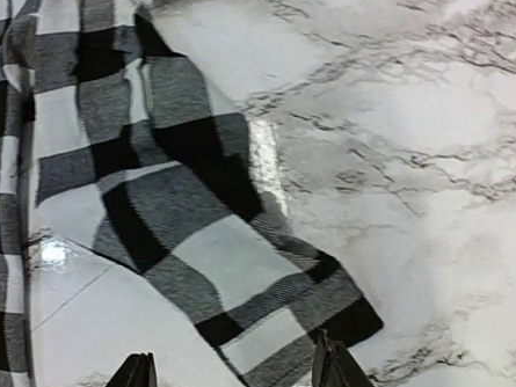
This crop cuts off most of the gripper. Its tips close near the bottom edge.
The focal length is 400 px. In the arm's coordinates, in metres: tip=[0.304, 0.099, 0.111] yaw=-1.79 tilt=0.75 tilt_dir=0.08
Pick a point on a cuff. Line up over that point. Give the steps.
Cuff: at (299, 325)
Going straight down, the gripper lands at: (268, 329)
Error right in the picture: about 0.013 m
Error up in the picture: about 0.002 m
Picture right, in the arm's axes = (cos(yaw), sin(yaw)) = (cos(-1.79), sin(-1.79)) = (-0.217, -0.976)
Picture up, in the arm's axes = (-sin(yaw), cos(yaw)) = (0.976, -0.217)
Move = error right * picture right + error up * picture up = 0.013 * (-0.217, -0.976) + 0.002 * (0.976, -0.217) = (-0.001, -0.013) m
Target = tip + move = (0.304, 0.099) + (-0.001, -0.013) = (0.303, 0.086) m
Distance to move = sqrt((-0.001)^2 + (-0.013)^2) = 0.013 m
Lined up before the move (within 0.02 m)? 0.013 < 0.02, so yes
